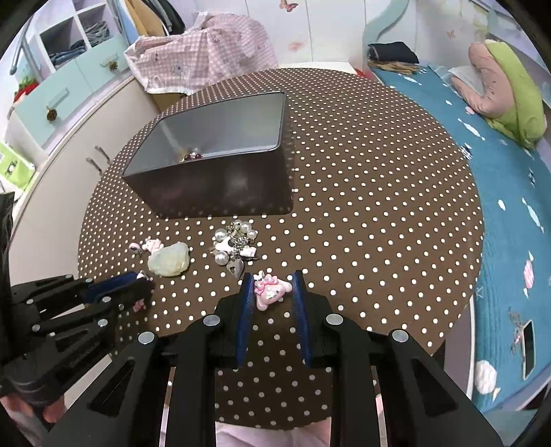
Query: Check whether the point at [347, 276] lies at a greater depth than the point at [302, 147].
Result: nope
Query: What's the distance to the point at [345, 276] from the camera position? Tell me briefly.
Result: 14.6 cm, roughly.
Query: Depth order question: does the point at [381, 332] come after the point at [393, 353] going away from the camera?
Result: yep
Query: I'd like to know which is nearer the camera: the point at [236, 266] or the point at [280, 384]. Tell me briefly.
Result: The point at [280, 384] is in front.
Query: Calculate the distance from the point at [347, 276] to the point at [381, 332]. Tell me briefly.
Result: Roughly 4.8 cm.
Query: What is the true 3D distance from the point at [302, 147] to the point at [393, 353]? Tell me briefly.
Result: ~21.4 cm
